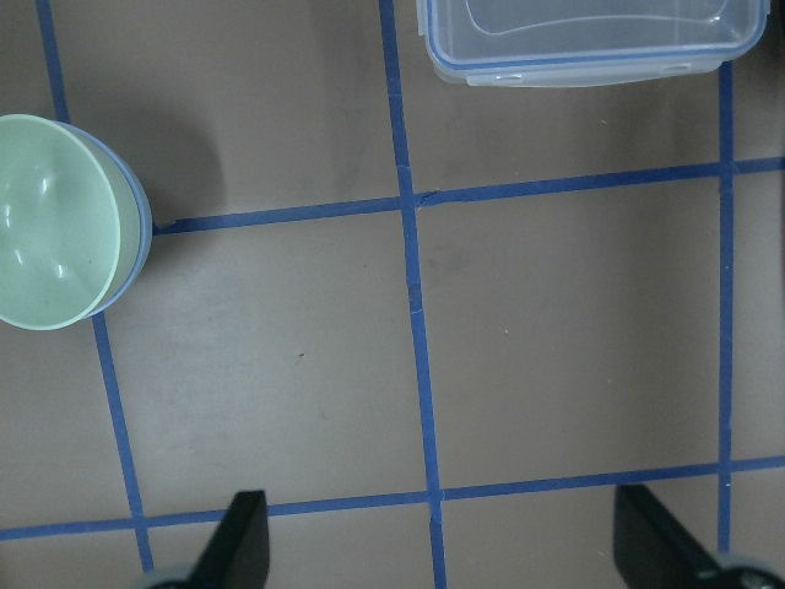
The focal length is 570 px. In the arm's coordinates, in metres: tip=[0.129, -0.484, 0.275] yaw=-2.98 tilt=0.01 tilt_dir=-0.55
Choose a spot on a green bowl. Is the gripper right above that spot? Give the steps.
Green bowl: at (48, 222)
Spot straight below the gripper: (414, 330)
Offset right in the picture ~ -0.267 m
Offset up in the picture ~ 0.090 m
Picture right, in the arm's axes = (cos(yaw), sin(yaw)) = (cos(-2.98), sin(-2.98)) = (-0.987, -0.161)
Picture up, in the arm's axes = (-sin(yaw), cos(yaw)) = (0.161, -0.987)
Move = offset right * picture right + offset up * picture up = -0.267 * (-0.987, -0.161) + 0.090 * (0.161, -0.987) = (0.278, -0.046) m
Target = tip + move = (0.129, -0.484) + (0.278, -0.046) = (0.407, -0.530) m
Distance to move = sqrt(0.278**2 + (-0.046)**2) = 0.282 m
Lined up (within 0.02 m)? 0.282 >= 0.02, so no
